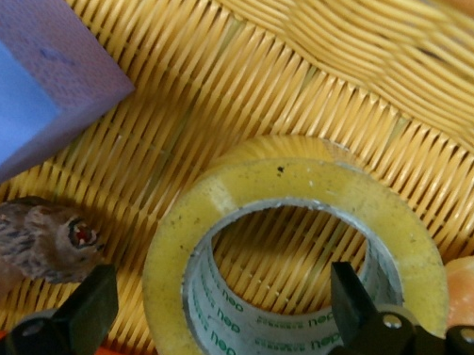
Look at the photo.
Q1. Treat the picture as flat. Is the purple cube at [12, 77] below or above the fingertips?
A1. Above.

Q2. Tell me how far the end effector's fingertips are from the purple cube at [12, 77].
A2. 11.2 cm.

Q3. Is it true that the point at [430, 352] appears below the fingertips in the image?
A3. Yes.

